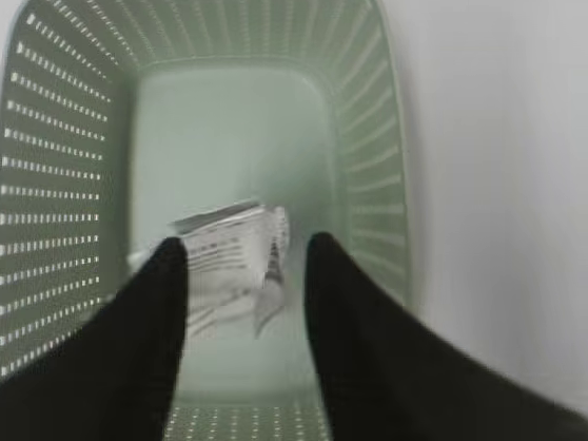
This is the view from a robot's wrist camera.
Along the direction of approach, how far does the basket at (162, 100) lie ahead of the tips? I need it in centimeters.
~16.9 cm.
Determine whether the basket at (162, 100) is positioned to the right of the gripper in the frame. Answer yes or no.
No.
